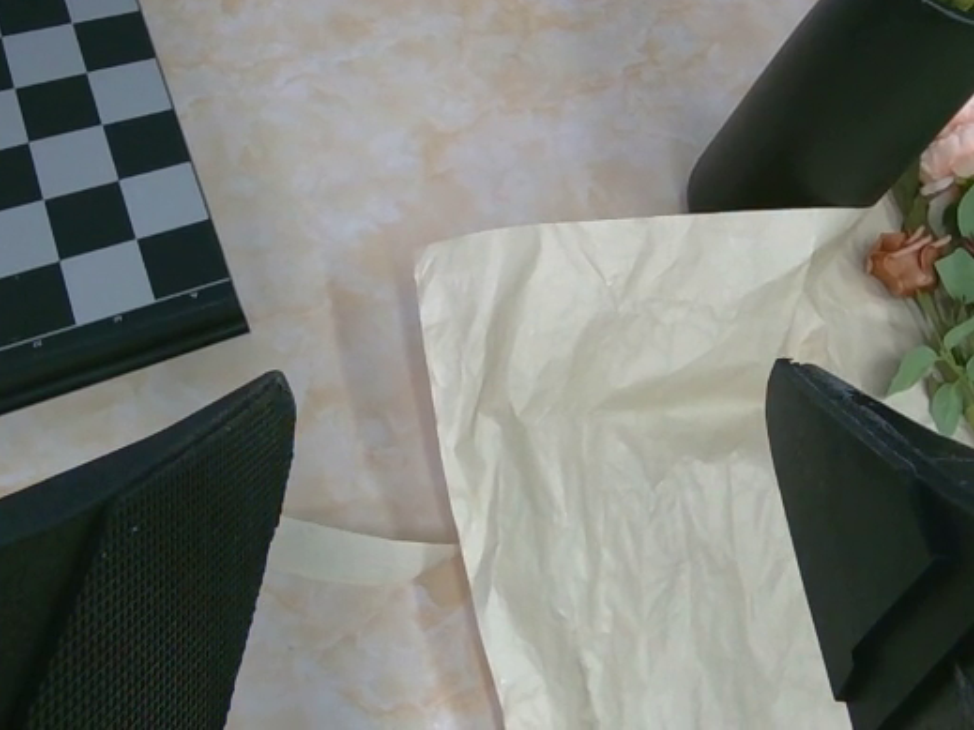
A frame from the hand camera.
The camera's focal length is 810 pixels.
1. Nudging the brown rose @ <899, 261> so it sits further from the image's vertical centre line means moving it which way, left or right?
Right
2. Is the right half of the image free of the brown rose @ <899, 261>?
No
